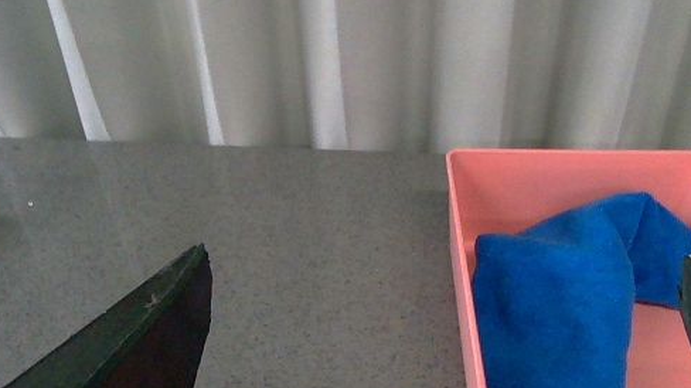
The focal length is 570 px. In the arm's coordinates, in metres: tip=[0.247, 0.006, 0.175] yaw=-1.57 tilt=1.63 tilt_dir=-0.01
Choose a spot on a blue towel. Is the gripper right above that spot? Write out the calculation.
Blue towel: at (558, 322)
Spot straight below the gripper: below the picture
Error right in the picture ≈ 0.103 m
Error up in the picture ≈ 0.206 m
Picture right, in the arm's axes = (cos(yaw), sin(yaw)) = (cos(-1.57), sin(-1.57)) = (0.001, -1.000)
Picture up, in the arm's axes = (-sin(yaw), cos(yaw)) = (1.000, 0.001)
Move = error right · picture right + error up · picture up = 0.103 · (0.001, -1.000) + 0.206 · (1.000, 0.001) = (0.206, -0.103) m
New position = tip + move = (0.247, 0.006) + (0.206, -0.103) = (0.453, -0.097) m
Distance to move = √(0.206² + (-0.103)²) = 0.230 m
Lined up (within 0.02 m)? 0.230 ≥ 0.02, so no
